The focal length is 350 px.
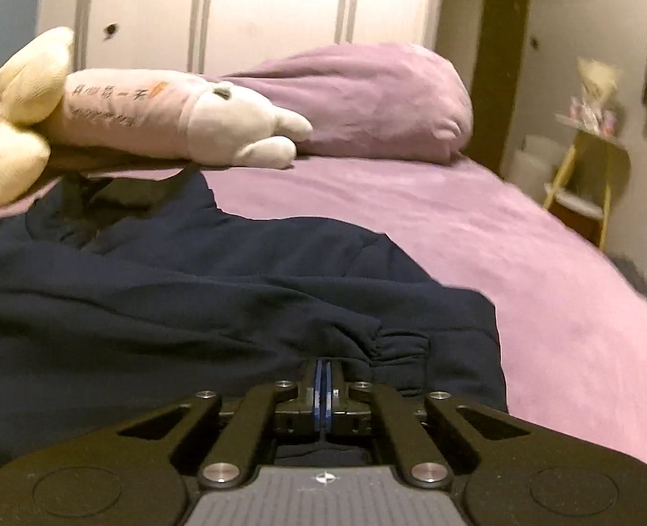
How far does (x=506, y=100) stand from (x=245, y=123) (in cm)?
294.5

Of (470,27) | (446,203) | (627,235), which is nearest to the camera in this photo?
(446,203)

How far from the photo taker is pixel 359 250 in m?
0.237

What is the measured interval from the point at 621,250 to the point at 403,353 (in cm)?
199.3

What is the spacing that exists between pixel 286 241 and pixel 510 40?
10.971 ft

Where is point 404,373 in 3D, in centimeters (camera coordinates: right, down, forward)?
(3.4, 4.6, 14.0)

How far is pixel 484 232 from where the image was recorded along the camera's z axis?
0.357m

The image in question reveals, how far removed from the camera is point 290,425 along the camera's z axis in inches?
3.48

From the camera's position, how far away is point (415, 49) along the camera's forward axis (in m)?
0.634

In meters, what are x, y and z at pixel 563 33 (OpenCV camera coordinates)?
(1.688, -1.675, 1.648)

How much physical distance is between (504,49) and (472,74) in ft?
1.944

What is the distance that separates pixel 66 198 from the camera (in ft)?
0.882

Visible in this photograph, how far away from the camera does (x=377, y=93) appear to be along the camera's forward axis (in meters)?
0.588

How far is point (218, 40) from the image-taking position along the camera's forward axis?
1631mm

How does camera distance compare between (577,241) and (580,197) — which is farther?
(580,197)

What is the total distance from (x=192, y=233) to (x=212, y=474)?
22.6 centimetres

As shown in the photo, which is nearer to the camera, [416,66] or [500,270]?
[500,270]

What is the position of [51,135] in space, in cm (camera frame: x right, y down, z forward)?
(-46.5, -22.8, 43.9)

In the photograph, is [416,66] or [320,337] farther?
[416,66]

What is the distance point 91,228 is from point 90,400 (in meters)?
0.205

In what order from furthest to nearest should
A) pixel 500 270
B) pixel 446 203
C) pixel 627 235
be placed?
pixel 627 235 → pixel 446 203 → pixel 500 270

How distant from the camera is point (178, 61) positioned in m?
1.657

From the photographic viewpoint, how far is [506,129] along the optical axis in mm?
2570
